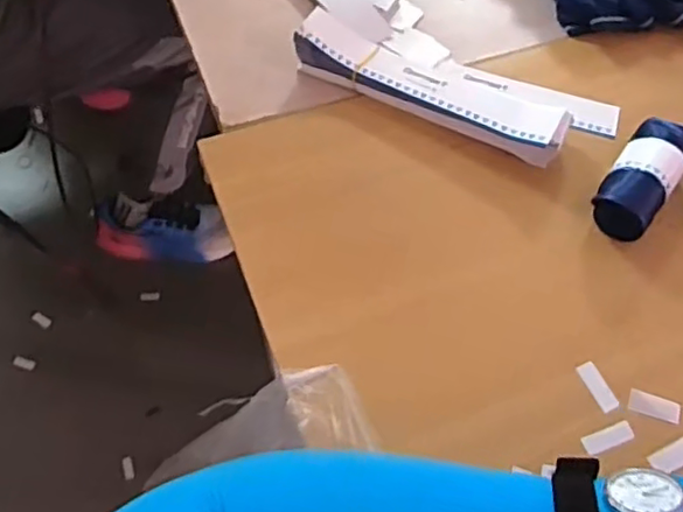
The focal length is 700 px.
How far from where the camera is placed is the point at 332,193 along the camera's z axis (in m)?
0.514

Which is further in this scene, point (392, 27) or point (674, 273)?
point (392, 27)

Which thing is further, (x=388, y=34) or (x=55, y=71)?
(x=55, y=71)

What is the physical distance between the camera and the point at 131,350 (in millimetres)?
1266

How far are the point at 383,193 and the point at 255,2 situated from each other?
0.223 meters

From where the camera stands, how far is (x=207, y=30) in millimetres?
595

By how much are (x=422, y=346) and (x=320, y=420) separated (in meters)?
0.086

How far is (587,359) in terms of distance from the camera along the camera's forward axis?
460 mm

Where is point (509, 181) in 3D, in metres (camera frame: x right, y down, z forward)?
(0.128, -0.057, 0.527)

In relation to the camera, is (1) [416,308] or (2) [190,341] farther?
(2) [190,341]

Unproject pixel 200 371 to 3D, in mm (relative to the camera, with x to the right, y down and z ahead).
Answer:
(-243, 201, 1237)

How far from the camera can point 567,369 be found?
45.8 centimetres

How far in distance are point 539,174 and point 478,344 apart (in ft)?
0.500

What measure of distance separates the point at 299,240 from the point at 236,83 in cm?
16.3

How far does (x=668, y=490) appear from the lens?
0.323 metres

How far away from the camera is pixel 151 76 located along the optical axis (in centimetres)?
104.5

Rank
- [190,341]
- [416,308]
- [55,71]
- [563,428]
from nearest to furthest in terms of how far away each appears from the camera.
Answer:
1. [563,428]
2. [416,308]
3. [55,71]
4. [190,341]

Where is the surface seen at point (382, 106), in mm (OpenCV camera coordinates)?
(34, -122, 570)

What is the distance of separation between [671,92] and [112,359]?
1.020 meters

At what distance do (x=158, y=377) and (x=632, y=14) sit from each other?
3.162 ft

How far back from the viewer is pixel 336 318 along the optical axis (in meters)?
0.485

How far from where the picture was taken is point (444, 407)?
457 mm

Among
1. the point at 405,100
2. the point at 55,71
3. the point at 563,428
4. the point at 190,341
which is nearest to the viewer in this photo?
the point at 563,428
